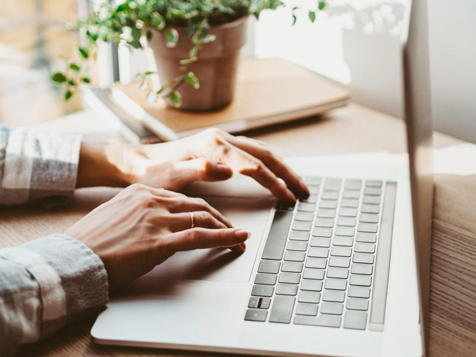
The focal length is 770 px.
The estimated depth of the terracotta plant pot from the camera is 83 cm.
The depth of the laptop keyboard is 65 cm.
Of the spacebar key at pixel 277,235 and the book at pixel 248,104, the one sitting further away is the book.
